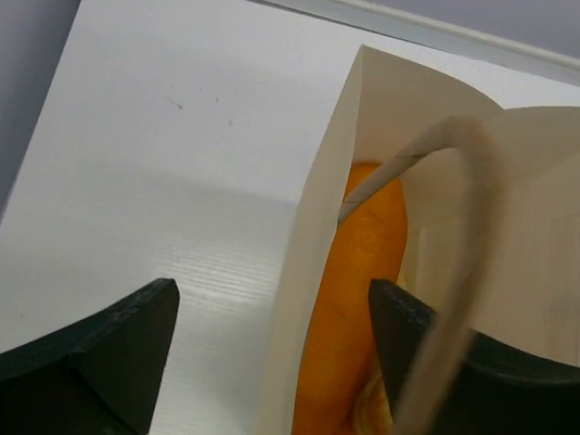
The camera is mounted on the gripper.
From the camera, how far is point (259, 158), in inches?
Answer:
about 16.5 inches
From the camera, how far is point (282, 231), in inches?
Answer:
about 15.9 inches
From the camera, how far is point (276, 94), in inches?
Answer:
about 17.2 inches
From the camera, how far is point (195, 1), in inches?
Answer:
about 17.8 inches
